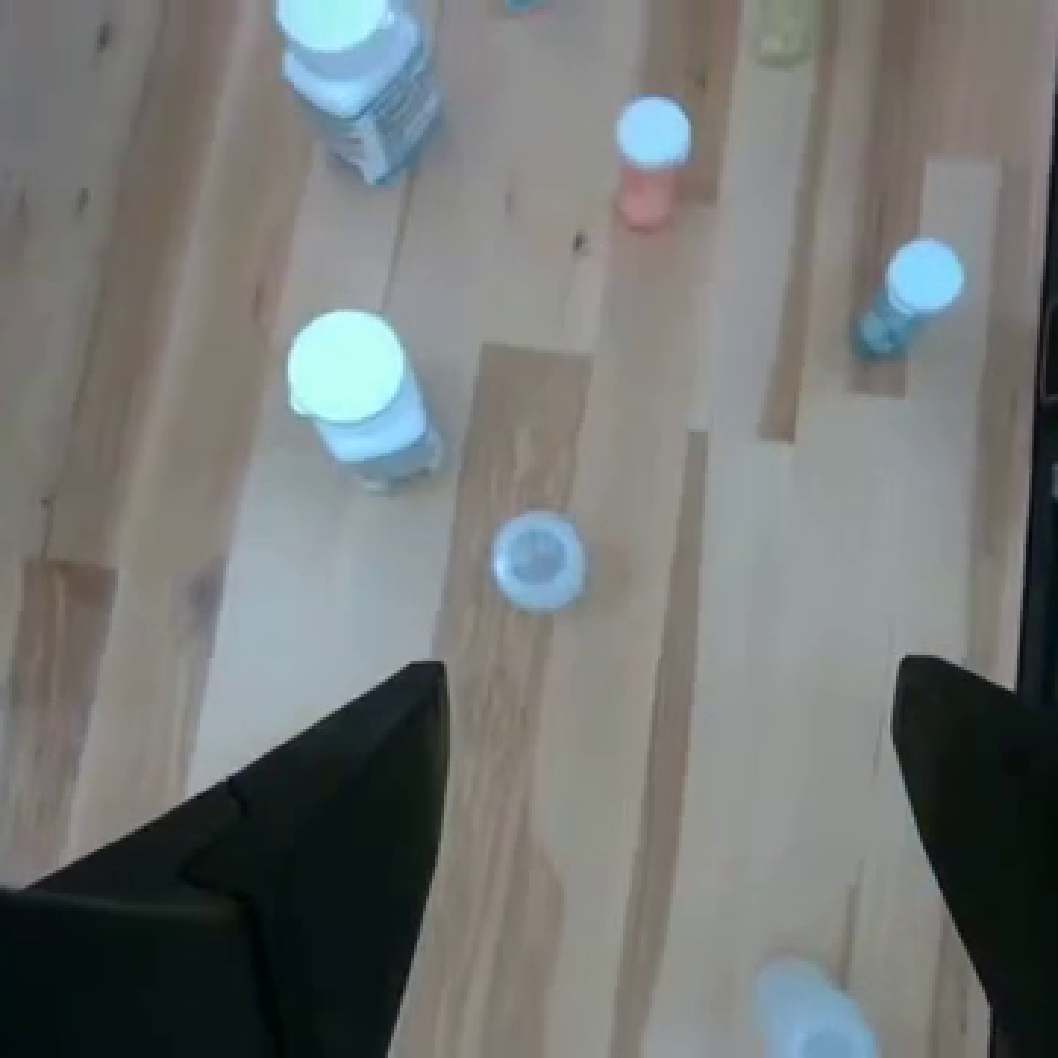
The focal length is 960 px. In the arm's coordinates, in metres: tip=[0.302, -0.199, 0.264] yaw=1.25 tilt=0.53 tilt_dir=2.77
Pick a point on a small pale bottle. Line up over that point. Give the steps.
Small pale bottle: pixel (650, 127)
Spot straight below the gripper: (593, 709)
Offset right in the picture ~ 0.020 m
Offset up in the picture ~ 0.210 m
Picture right, in the arm's axes = (cos(yaw), sin(yaw)) = (cos(1.25), sin(1.25)) = (0.315, 0.949)
Picture up, in the arm's axes = (-sin(yaw), cos(yaw)) = (-0.949, 0.315)
Move = offset right * picture right + offset up * picture up = 0.020 * (0.315, 0.949) + 0.210 * (-0.949, 0.315) = (-0.193, 0.085) m
New position = tip + move = (0.302, -0.199) + (-0.193, 0.085) = (0.109, -0.114) m
Distance to move = sqrt((-0.193)**2 + 0.085**2) = 0.211 m
Already lined up (within 0.02 m)? 0.211 >= 0.02, so no
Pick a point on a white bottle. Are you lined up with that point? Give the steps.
White bottle: pixel (357, 57)
Spot straight below the gripper: (593, 709)
Offset right in the picture ~ -0.086 m
Offset up in the picture ~ 0.227 m
Picture right, in the arm's axes = (cos(yaw), sin(yaw)) = (cos(1.25), sin(1.25)) = (0.315, 0.949)
Picture up, in the arm's axes = (-sin(yaw), cos(yaw)) = (-0.949, 0.315)
Move = offset right * picture right + offset up * picture up = -0.086 * (0.315, 0.949) + 0.227 * (-0.949, 0.315) = (-0.243, -0.010) m
New position = tip + move = (0.302, -0.199) + (-0.243, -0.010) = (0.059, -0.209) m
Distance to move = sqrt((-0.243)**2 + (-0.010)**2) = 0.243 m
Lined up (within 0.02 m)? 0.243 >= 0.02, so no
